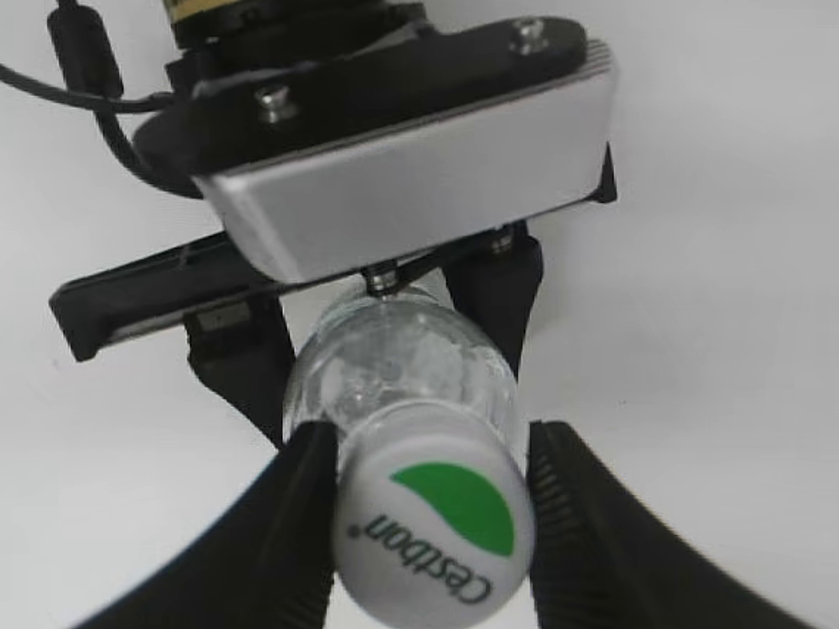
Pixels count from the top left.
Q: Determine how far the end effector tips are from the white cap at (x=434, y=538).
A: Approx. 0.015 m
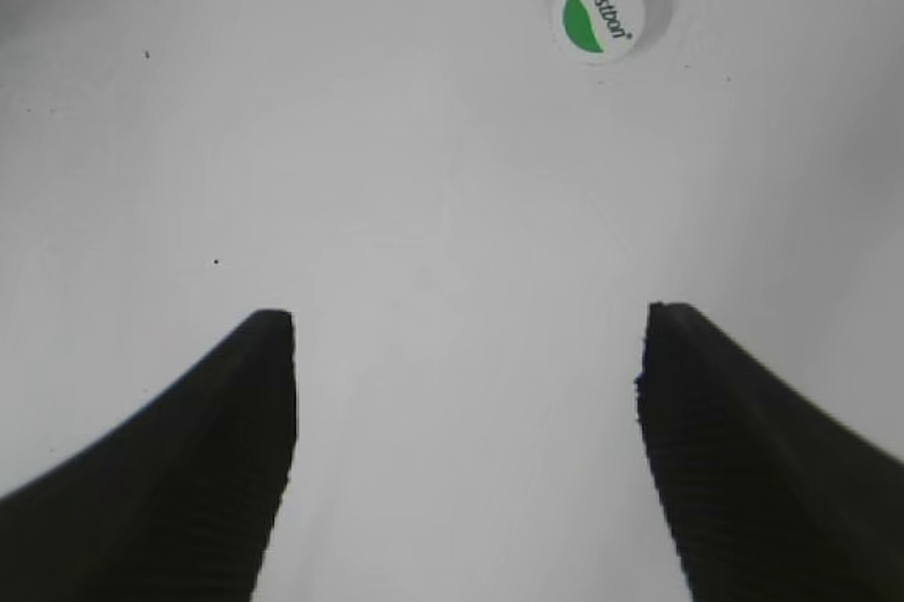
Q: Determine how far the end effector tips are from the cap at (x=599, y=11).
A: Approx. 0.155 m
